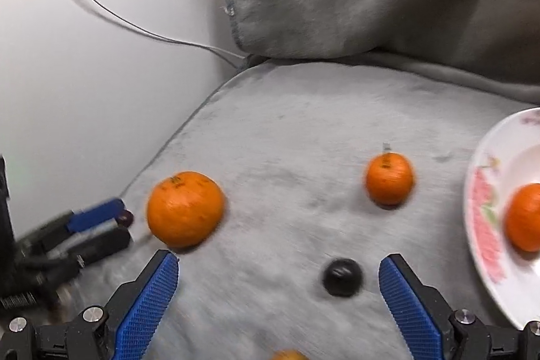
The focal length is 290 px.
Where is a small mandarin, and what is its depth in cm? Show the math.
Pixel: (389, 179)
Edge pixels: (368, 161), (409, 196)
Span in pixels = sqrt((409 - 368)^2 + (196 - 161)^2) = 54 px
Real span ≈ 3.7 cm
Distance from the camera = focal length * real span / span in pixels = 290 * 3.7 / 54 = 19.9 cm
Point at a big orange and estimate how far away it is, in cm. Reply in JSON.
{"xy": [185, 208], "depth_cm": 22.4}
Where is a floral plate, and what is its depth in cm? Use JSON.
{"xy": [487, 238], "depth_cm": 12.9}
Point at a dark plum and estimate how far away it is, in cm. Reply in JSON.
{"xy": [342, 277], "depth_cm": 16.2}
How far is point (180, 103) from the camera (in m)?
0.403
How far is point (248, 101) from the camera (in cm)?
36.3
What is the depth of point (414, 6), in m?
0.212
